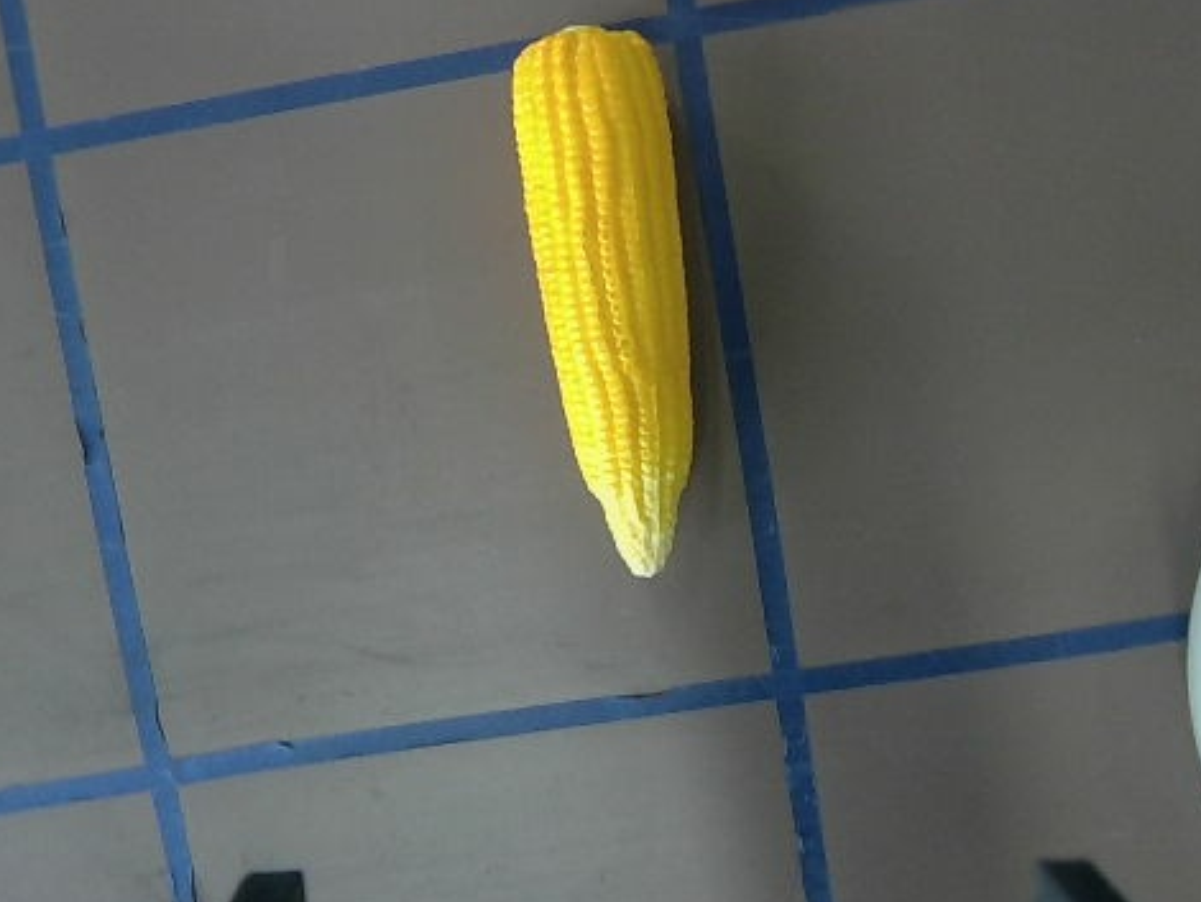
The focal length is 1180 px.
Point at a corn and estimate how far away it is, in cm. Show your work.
Location: (591, 106)
Opposite edges: (579, 30), (650, 575)
Apparent size = √((650 - 579)² + (575 - 30)²) = 550 px
Real size ≈ 18.2 cm
Distance = focal length × real size / apparent size = 1180 × 18.2 / 550 = 39.0 cm
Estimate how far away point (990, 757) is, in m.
0.433
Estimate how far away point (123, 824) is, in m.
0.456
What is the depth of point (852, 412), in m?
0.425
